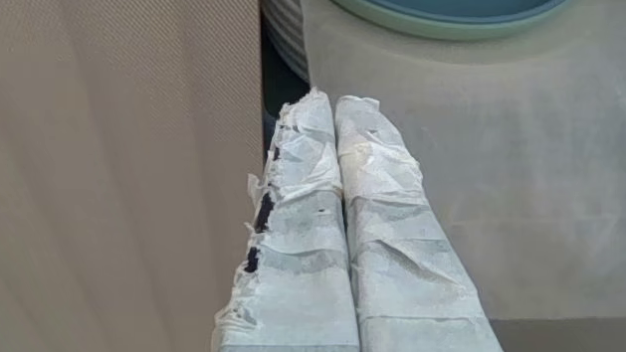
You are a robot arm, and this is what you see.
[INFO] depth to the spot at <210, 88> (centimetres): 28.7
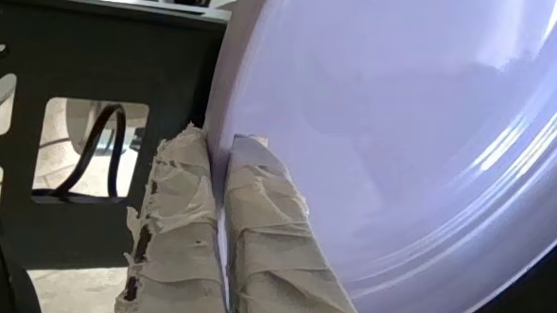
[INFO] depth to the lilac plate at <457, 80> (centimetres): 20.8
